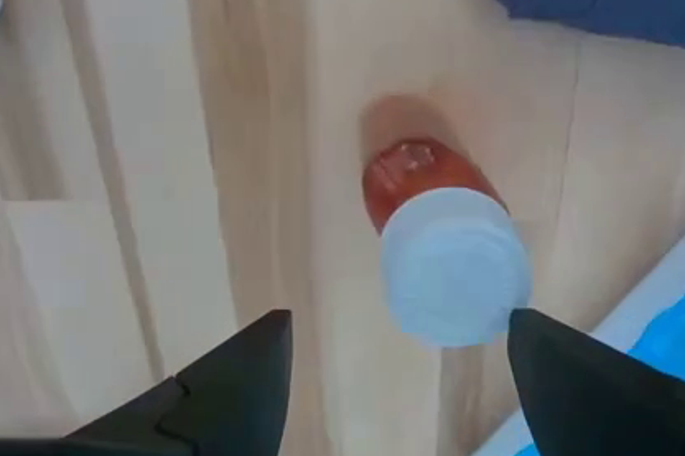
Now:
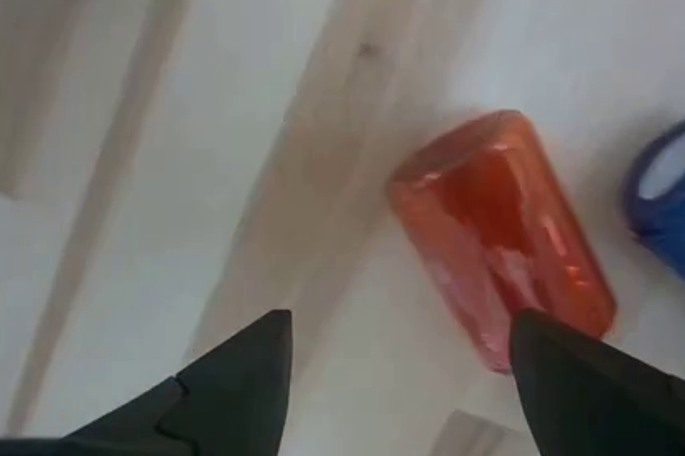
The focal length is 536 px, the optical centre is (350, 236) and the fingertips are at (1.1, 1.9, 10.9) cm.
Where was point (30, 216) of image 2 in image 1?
[82, 207]
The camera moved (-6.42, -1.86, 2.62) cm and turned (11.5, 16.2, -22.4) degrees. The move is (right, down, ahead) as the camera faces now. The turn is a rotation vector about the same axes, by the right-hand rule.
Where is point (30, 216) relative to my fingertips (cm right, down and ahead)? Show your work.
Match in image 1: (82, 207)
Lens distortion: small
With the camera's turn undone = (82, 207) rotated by (-11.5, -16.2, 22.4) degrees = (-118, 164)
Parallax in x = -118 - 30 = -148 px
Pixels from centre = -118 - 350 = -468 px
Depth = (focal length * move right - pixels from centre * move ahead) / parallax = (536 * (-6.42) - (-468) * 2.62) / (-148) = (-3441.12 - (-1226.16)) / (-148) = -2214.96 / (-148) = 15.0 cm
Right of the camera = (x - centre x) * depth / focal length = (30 - 350) * 15.0 / 536 = -9.0 cm
Down from the camera = (y - centre y) * depth / focal length = (216 - 236) * 15.0 / 536 = -0.6 cm
From the fingertips = (right, down, depth) - fingertips = (-9.0, -0.6, 15.0) - (1.1, 1.9, 10.9) = (-10.1, -2.5, 4.1) cm
If I closed now, would that point be between the fingertips? no
